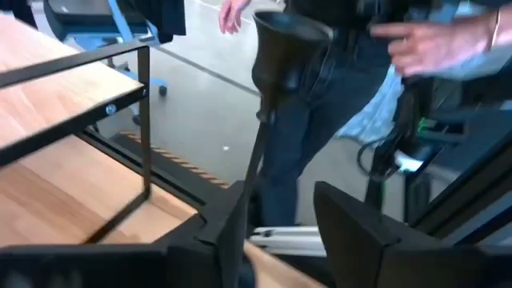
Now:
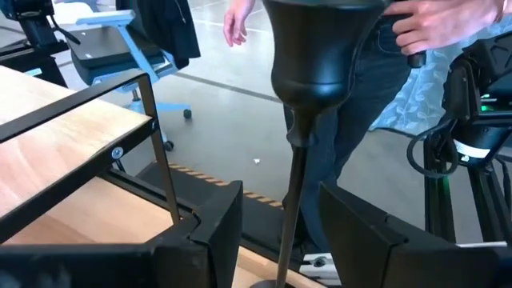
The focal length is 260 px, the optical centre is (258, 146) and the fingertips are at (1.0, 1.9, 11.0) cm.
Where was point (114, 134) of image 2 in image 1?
[110, 93]
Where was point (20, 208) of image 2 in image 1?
[23, 139]
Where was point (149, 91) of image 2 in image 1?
[147, 62]
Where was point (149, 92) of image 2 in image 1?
[147, 63]
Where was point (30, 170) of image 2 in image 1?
[34, 110]
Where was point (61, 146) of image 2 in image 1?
[61, 96]
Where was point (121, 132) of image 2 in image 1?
[115, 92]
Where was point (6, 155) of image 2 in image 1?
[10, 95]
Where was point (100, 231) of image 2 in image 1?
[71, 183]
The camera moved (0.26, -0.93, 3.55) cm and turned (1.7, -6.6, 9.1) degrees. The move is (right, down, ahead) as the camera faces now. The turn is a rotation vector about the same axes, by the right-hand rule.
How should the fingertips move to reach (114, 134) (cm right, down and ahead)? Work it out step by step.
In image 1: (110, 93)
Lens distortion: small
With the camera's turn undone = (110, 93) rotated by (-1.7, 6.6, -9.1) degrees = (142, 124)
Parallax in x = 142 - 114 = 28 px
Pixels from centre = 142 - 258 = -116 px
Depth = (focal length * move right - pixels from centre * move ahead) / parallax = (260 * 0.26 - (-116) * 3.55) / 28 = (67.6 - (-411.8)) / 28 = 479.4 / 28 = 17.1 cm
Right of the camera = (x - centre x) * depth / focal length = (114 - 258) * 17.1 / 260 = -9.5 cm
Down from the camera = (y - centre y) * depth / focal length = (134 - 146) * 17.1 / 260 = -0.8 cm
Offset = (right, down, depth) - fingertips = (-9.5, -0.8, 17.1) - (1.0, 1.9, 11.0) = (-10.5, -2.7, 6.1) cm
Between the fingers? no
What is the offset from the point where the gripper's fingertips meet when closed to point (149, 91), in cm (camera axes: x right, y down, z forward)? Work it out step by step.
In image 1: (147, 62)
Lens distortion: small
With the camera's turn undone = (147, 62) rotated by (-1.7, 6.6, -9.1) degrees = (171, 89)
Parallax in x = 171 - 149 = 22 px
Pixels from centre = 171 - 258 = -87 px
Depth = (focal length * move right - pixels from centre * move ahead) / parallax = (260 * 0.26 - (-87) * 3.55) / 22 = (67.6 - (-308.85)) / 22 = 376.45 / 22 = 17.1 cm
Right of the camera = (x - centre x) * depth / focal length = (149 - 258) * 17.1 / 260 = -7.2 cm
Down from the camera = (y - centre y) * depth / focal length = (91 - 146) * 17.1 / 260 = -3.6 cm
Offset = (right, down, depth) - fingertips = (-7.2, -3.6, 17.1) - (1.0, 1.9, 11.0) = (-8.2, -5.5, 6.1) cm
Between the fingers? no
